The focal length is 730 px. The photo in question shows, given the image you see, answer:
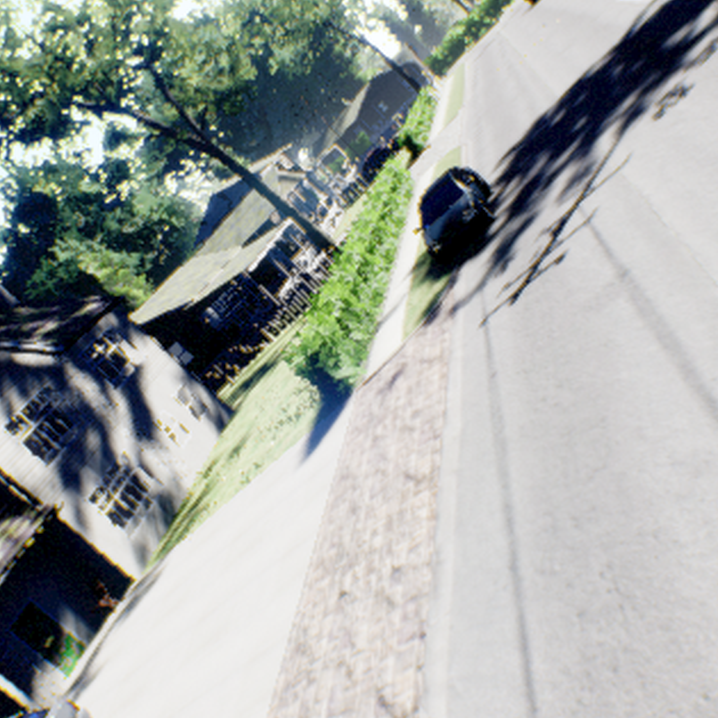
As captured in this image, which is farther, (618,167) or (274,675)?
(618,167)

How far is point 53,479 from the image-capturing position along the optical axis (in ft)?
74.2

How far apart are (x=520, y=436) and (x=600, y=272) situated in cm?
357

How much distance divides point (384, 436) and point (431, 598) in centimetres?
546

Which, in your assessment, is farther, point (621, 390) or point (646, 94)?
point (646, 94)

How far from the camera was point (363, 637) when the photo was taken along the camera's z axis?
9941 millimetres

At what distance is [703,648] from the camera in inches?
238

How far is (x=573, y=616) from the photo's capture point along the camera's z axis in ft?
24.1

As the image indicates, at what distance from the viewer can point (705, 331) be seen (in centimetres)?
893

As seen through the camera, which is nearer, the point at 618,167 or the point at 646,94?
the point at 618,167

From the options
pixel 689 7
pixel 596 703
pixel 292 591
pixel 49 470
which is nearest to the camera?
pixel 596 703

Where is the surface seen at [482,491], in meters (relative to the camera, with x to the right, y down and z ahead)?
(1.63, 1.75, 10.30)

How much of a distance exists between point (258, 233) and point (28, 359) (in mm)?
31556

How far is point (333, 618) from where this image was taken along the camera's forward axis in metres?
10.9

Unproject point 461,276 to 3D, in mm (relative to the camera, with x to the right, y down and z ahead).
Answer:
(2532, -2152, 18678)

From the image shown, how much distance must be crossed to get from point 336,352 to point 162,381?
13.1 metres

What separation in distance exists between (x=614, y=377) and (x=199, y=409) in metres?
23.2

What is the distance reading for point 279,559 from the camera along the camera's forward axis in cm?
1449

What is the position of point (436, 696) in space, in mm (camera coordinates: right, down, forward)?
(766, 3487, 8049)

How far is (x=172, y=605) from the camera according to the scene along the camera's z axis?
1793cm

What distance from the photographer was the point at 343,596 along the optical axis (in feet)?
36.7

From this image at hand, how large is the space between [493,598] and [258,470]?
42.9ft

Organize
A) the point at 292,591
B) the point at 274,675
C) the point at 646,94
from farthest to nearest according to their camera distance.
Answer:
the point at 646,94
the point at 292,591
the point at 274,675
